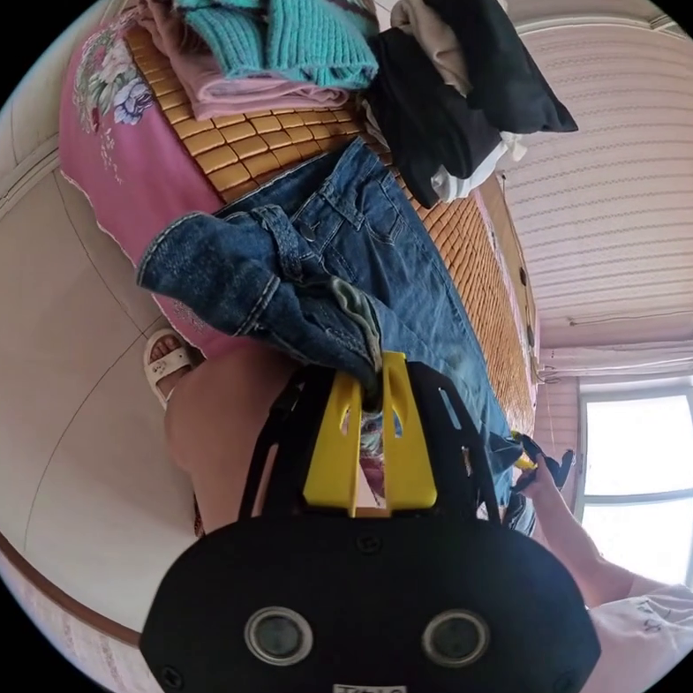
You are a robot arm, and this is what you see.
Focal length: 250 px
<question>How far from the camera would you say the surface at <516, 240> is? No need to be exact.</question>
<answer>~183 cm</answer>
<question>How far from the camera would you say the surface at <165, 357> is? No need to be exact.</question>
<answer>~57 cm</answer>
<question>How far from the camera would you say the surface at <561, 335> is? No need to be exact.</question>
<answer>~230 cm</answer>
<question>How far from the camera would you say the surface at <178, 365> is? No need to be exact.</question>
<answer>~59 cm</answer>
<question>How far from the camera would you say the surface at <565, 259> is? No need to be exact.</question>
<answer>~180 cm</answer>
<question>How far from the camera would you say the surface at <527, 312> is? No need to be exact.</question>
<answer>~167 cm</answer>
